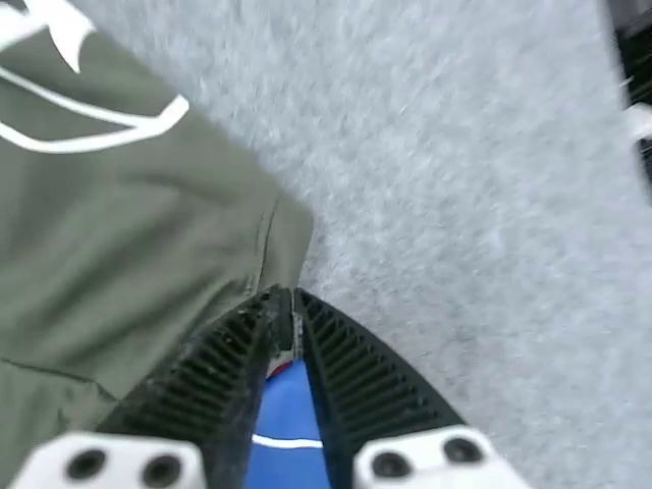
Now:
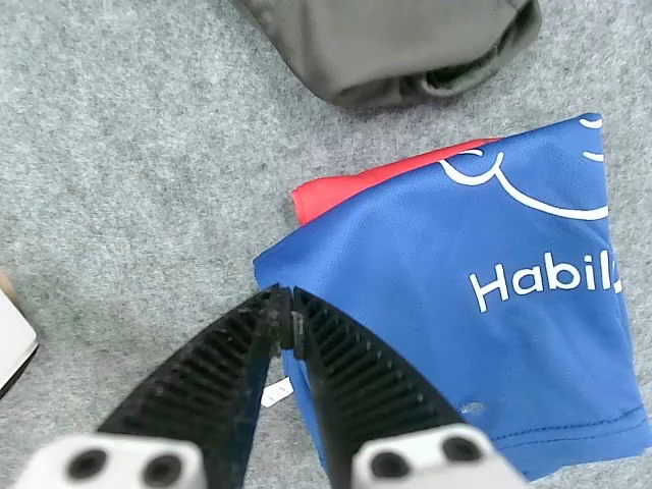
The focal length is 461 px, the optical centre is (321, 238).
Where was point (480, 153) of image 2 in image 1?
hidden
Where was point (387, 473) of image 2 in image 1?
on the gripper
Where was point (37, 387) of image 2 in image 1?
out of view
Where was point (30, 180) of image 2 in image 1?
out of view
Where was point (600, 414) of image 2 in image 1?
out of view
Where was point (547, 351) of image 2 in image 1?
out of view
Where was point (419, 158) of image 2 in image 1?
hidden
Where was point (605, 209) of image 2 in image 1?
hidden
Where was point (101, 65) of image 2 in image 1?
out of view
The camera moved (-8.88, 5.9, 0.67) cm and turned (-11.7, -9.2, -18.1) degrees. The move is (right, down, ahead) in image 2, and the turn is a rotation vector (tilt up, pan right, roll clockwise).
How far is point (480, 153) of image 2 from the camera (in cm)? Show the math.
In image 1: hidden, so can't triangulate
Estimated depth ≈ 19.2 cm
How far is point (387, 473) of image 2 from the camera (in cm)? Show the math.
In image 1: it moves with the camera, so can't triangulate
Estimated depth ≈ 7.5 cm
